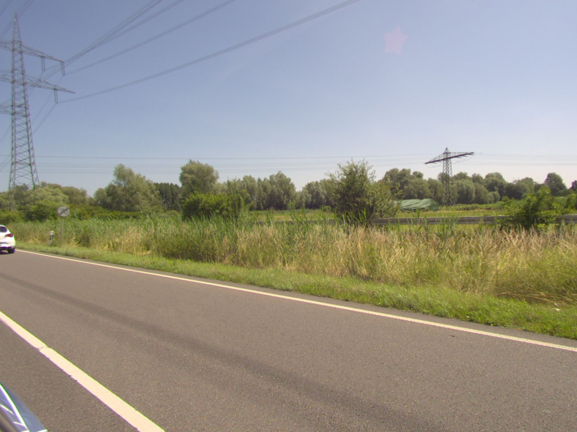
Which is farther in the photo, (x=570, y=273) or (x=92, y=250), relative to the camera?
(x=92, y=250)

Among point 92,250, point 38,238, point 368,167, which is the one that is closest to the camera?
point 368,167

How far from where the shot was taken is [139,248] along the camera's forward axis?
57.0 ft

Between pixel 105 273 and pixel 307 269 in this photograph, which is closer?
pixel 307 269

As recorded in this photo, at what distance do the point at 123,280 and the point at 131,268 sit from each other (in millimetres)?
2607

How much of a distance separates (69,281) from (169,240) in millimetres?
4844

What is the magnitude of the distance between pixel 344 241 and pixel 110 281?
607cm

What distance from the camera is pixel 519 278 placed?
257 inches

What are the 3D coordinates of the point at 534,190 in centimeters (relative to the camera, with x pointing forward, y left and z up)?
(1315, -892, 88)

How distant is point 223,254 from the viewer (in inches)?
496

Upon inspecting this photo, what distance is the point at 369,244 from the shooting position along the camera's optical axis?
923 cm

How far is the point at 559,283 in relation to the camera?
6181mm

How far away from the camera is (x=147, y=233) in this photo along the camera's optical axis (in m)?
17.7

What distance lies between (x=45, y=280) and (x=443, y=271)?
9884 mm

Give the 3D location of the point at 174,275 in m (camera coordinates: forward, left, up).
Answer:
(10.63, 3.17, -1.60)

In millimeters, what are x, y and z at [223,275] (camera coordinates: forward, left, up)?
(9679, 1664, -1472)

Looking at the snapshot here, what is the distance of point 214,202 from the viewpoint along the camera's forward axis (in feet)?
89.8

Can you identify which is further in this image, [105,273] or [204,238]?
[204,238]

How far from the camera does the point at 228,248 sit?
43.0ft

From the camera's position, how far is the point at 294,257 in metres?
10.8

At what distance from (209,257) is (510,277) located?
30.3ft

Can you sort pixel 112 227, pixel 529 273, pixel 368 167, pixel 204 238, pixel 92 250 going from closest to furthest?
pixel 529 273 < pixel 204 238 < pixel 368 167 < pixel 92 250 < pixel 112 227

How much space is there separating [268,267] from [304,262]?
1411 mm
